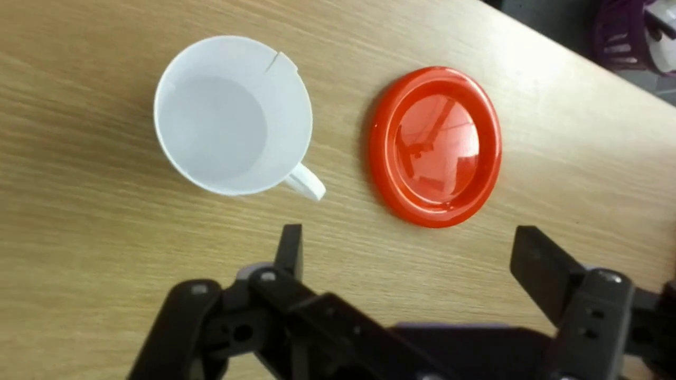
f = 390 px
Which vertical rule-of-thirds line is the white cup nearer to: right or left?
Left
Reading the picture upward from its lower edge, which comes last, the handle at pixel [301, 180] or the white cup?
The white cup
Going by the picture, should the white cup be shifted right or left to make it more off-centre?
Left
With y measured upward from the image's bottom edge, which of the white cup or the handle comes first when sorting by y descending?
The white cup
